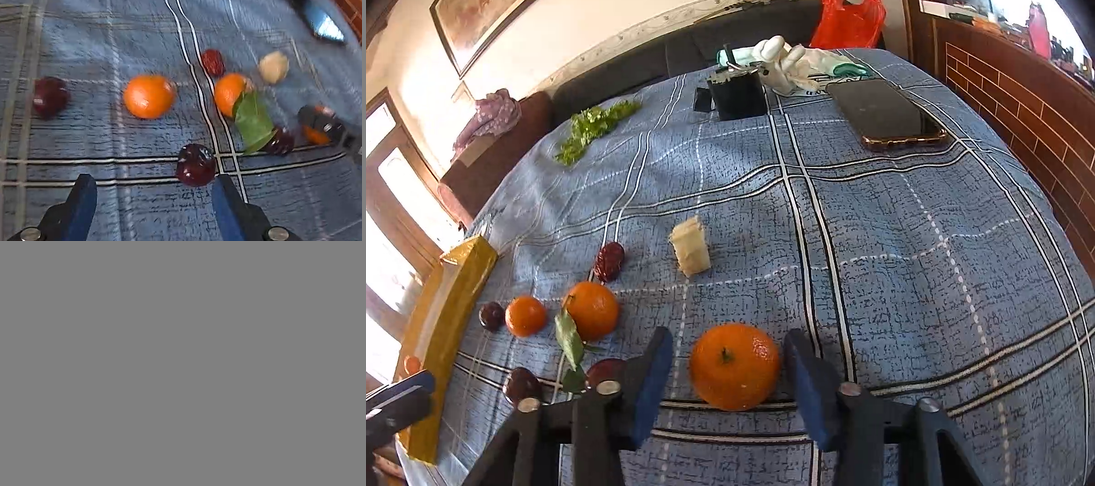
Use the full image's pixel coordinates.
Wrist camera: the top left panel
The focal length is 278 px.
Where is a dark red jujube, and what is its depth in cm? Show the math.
Pixel: (195, 165)
Opposite edges: (193, 186), (200, 144)
Size in pixels = √((200 - 193)² + (186 - 144)²) = 43 px
Real size ≈ 2.9 cm
Distance from the camera = focal length · real size / size in pixels = 278 · 2.9 / 43 = 18.7 cm
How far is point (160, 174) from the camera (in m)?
0.19
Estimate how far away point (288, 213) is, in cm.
18.9
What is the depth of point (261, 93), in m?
0.26
